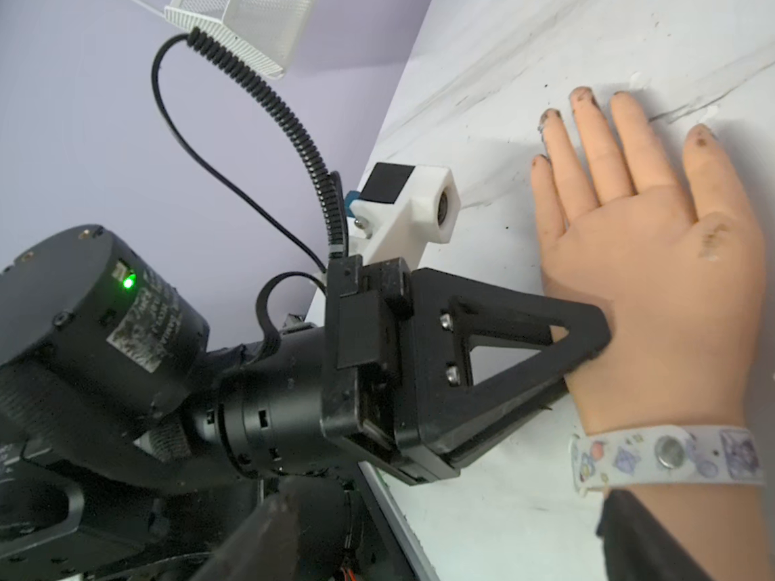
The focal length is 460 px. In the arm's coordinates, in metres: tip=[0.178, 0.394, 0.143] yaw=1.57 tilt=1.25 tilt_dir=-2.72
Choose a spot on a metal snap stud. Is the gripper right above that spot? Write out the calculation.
Metal snap stud: pixel (669, 453)
Where the gripper would land: (723, 545)
Offset right in the picture ≈ 0.012 m, ignoring height (the point only appears left of the landing spot because of the viewpoint)
Offset up in the picture ≈ 0.021 m
Picture right, in the arm's axes = (cos(yaw), sin(yaw)) = (cos(1.57), sin(1.57)) = (0.001, 1.000)
Picture up, in the arm's axes = (-sin(yaw), cos(yaw)) = (-1.000, 0.001)
Move = offset right × picture right + offset up × picture up = 0.012 × (0.001, 1.000) + 0.021 × (-1.000, 0.001) = (-0.021, 0.012) m
Goal = tip + move = (0.178, 0.394) + (-0.021, 0.012) = (0.157, 0.406) m
Length of the move = √((-0.021)² + 0.012²) = 0.024 m
Lined up (within 0.02 m)? 0.024 ≥ 0.02, so no
